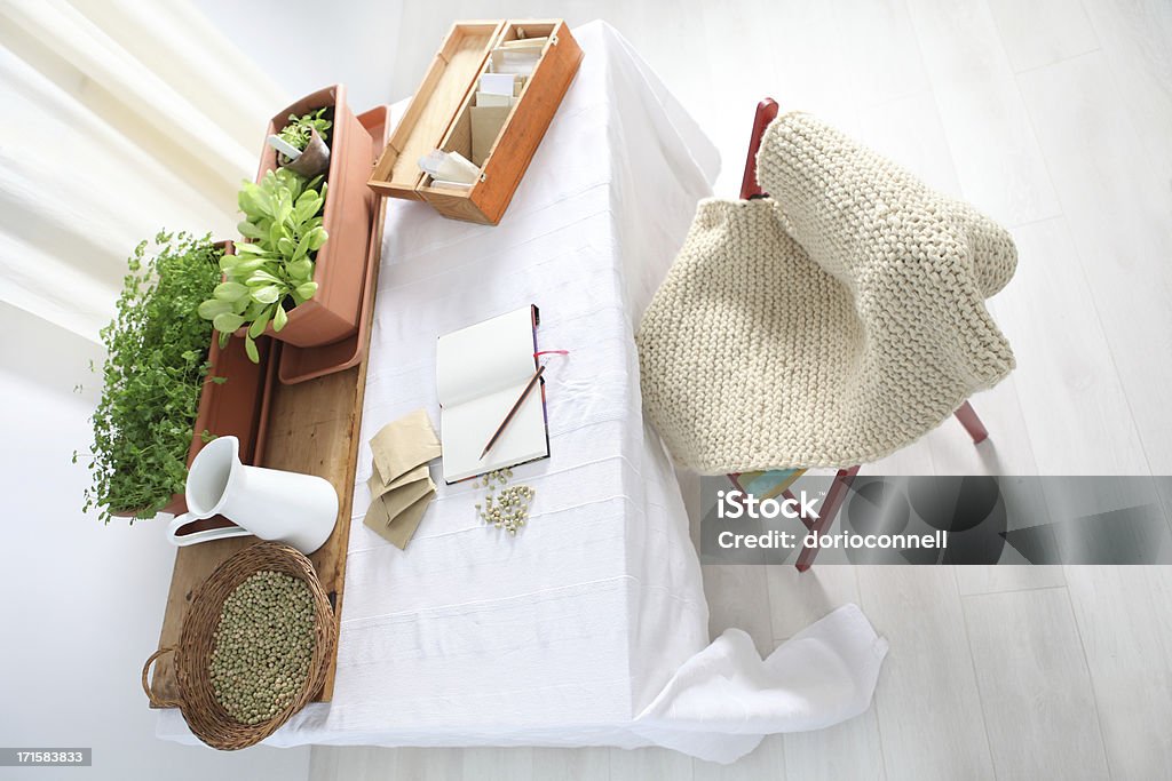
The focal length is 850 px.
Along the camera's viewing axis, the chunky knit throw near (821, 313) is 134.1 centimetres out.
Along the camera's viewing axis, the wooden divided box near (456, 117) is 134.8 centimetres out.
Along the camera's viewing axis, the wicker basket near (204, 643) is 117.0 centimetres out.
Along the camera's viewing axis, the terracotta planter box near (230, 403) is 130.3 centimetres out.
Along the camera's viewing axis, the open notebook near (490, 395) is 124.3 centimetres out.
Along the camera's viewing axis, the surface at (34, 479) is 132.0 centimetres out.
